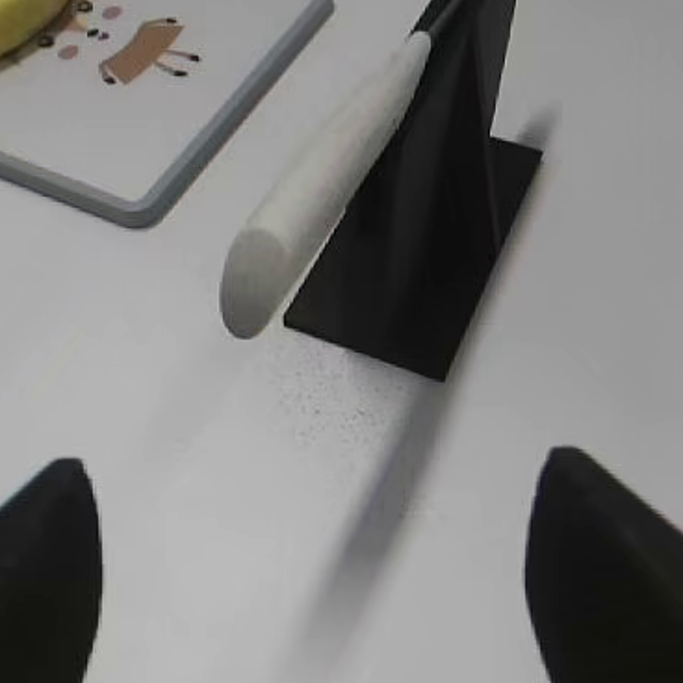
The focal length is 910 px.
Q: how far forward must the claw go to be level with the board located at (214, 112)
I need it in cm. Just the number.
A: 40
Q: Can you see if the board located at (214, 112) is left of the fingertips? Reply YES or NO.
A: YES
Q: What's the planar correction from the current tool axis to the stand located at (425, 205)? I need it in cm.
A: right by 5 / down by 3
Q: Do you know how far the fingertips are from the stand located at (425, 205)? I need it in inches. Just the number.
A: 11
